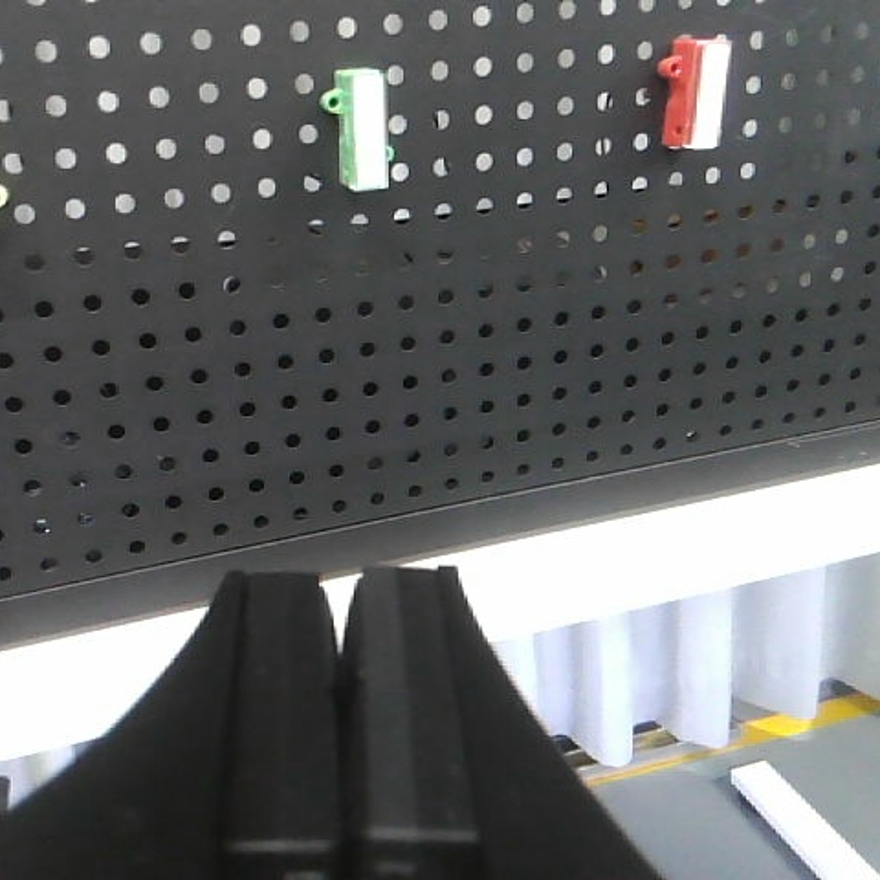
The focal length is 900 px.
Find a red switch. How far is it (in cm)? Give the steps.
Position in the image: (695, 72)
Endpoints: (694, 39), (694, 149)
Span in pixels = 149 - 39 = 110 px
Physical span: about 3.7 cm
Distance from the camera = focal length * physical span / span in pixels = 900 * 3.7 / 110 = 30.3 cm
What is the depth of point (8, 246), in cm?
28.9
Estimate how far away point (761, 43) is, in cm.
33.4
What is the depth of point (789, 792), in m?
1.291
